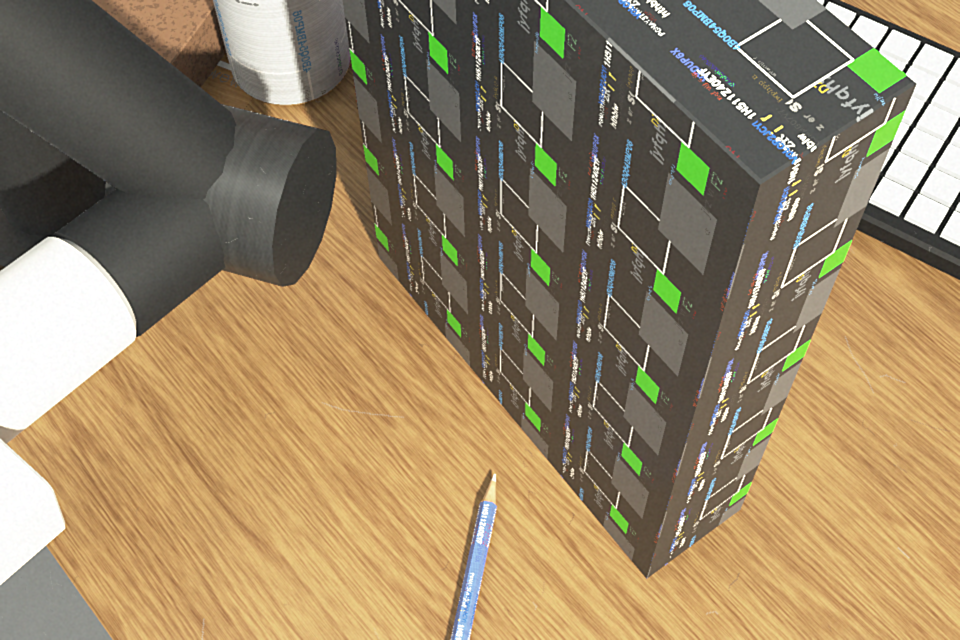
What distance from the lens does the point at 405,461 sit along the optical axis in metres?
0.587

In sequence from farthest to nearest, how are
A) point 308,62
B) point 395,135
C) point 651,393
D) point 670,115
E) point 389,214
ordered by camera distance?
point 308,62
point 389,214
point 395,135
point 651,393
point 670,115

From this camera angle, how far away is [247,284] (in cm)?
63.7

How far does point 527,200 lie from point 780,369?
0.347 ft

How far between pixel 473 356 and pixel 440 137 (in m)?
0.144

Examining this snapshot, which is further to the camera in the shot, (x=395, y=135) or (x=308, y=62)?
(x=308, y=62)

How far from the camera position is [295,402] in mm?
603

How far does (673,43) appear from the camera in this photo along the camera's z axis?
33.7 centimetres

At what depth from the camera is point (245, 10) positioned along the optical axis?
2.076ft

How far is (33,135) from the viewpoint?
55.4 centimetres

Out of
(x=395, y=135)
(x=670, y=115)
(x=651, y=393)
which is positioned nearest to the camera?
(x=670, y=115)

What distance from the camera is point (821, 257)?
0.384m

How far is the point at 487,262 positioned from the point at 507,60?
128mm

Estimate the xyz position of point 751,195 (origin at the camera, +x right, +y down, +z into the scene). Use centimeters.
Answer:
(6.8, -3.1, 32.0)

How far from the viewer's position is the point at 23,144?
55.6 cm

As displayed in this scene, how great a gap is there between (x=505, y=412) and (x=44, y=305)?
22.1cm

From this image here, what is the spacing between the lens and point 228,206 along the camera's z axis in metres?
0.502

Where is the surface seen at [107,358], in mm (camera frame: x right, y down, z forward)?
(-143, 15, 491)

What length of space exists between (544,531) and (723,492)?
8.6 centimetres

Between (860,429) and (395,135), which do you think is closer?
(395,135)

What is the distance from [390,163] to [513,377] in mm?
107

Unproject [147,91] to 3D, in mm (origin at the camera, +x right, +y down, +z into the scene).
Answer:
(-122, -84, 471)
